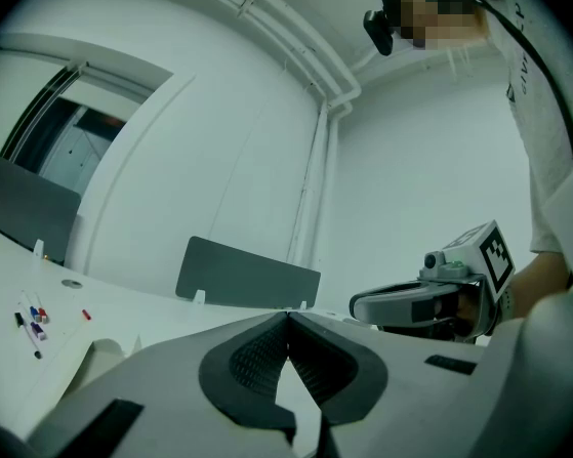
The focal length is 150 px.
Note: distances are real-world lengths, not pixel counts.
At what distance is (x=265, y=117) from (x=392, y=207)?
3.691ft

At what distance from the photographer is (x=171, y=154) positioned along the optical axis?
0.598 m

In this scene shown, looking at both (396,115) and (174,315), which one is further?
(396,115)

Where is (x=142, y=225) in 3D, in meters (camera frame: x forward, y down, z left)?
(0.511, -0.020, 0.596)

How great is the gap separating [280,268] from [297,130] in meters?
1.155

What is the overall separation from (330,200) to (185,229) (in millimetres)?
1099

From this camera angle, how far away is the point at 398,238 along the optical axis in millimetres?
901

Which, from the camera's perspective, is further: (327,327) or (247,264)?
(247,264)

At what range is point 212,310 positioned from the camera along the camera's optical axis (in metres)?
0.511

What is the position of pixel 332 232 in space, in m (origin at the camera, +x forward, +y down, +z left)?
(1.228, 0.023, -0.374)

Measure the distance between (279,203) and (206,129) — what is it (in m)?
0.616

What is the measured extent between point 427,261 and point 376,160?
1.393 metres

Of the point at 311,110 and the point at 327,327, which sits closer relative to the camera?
the point at 327,327

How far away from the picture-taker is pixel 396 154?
3.639ft

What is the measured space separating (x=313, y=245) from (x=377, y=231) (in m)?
0.486

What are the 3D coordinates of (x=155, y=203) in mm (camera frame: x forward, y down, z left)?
(550, -117, 563)

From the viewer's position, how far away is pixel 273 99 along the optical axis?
106.3 centimetres

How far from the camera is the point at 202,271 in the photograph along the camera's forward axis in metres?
0.554

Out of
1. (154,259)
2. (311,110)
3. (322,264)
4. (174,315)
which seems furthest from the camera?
(311,110)

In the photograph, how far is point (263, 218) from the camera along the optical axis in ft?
3.045

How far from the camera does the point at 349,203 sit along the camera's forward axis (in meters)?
1.234

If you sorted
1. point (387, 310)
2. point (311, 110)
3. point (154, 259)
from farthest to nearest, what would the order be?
point (311, 110), point (154, 259), point (387, 310)

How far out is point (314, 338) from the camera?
0.242ft
